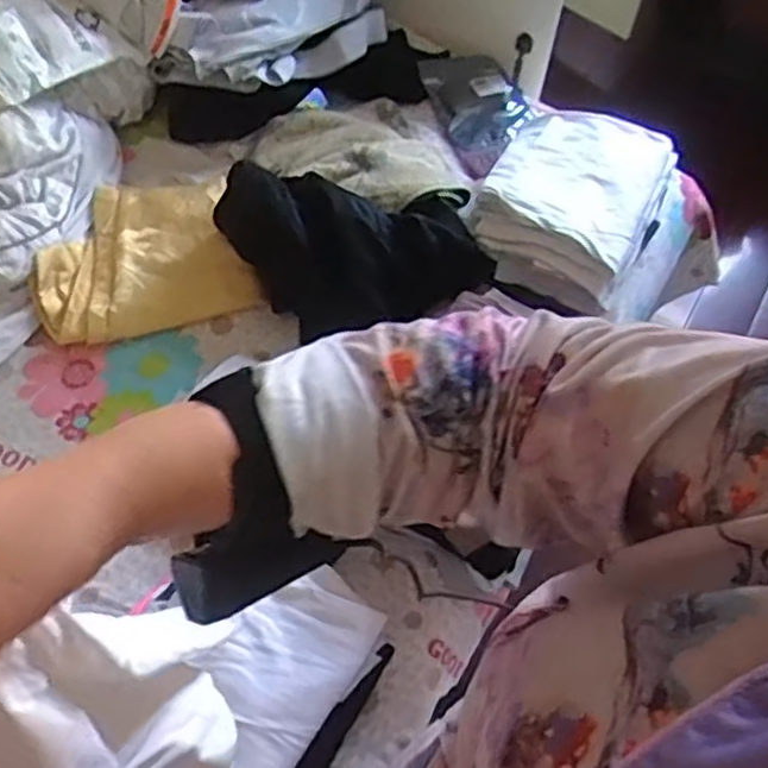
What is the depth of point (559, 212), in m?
1.096
